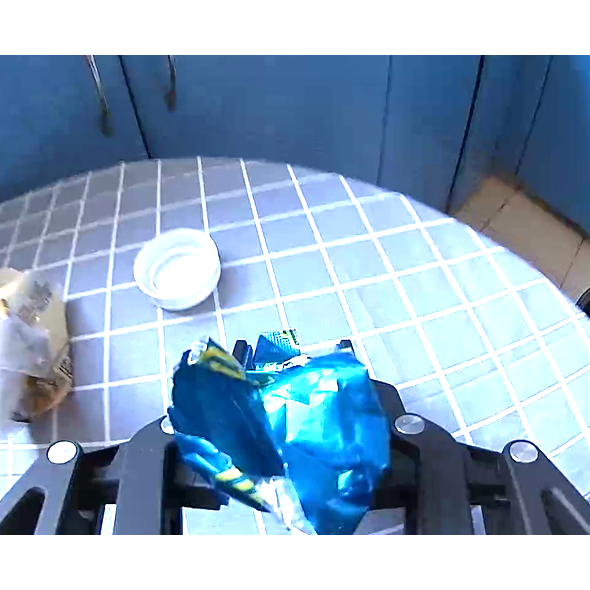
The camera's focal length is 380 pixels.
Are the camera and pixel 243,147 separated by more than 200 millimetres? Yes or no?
Yes
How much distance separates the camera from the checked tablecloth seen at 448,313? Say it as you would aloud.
One hundred fifty-eight millimetres
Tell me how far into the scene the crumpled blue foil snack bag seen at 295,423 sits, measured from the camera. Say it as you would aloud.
Sixty-five millimetres
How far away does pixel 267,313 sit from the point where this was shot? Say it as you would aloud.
One hundred sixty-two millimetres
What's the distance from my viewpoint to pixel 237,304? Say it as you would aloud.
One hundred sixty-five millimetres
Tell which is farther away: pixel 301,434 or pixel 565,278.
Pixel 565,278
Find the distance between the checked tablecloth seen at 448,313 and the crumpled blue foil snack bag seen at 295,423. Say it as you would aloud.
One hundred sixteen millimetres
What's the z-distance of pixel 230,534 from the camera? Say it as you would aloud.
One hundred ten millimetres
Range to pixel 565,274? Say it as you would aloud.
Nine hundred thirteen millimetres
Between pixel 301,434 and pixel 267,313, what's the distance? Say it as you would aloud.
One hundred millimetres
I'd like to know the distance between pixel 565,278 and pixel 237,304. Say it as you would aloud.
One thousand one hundred millimetres
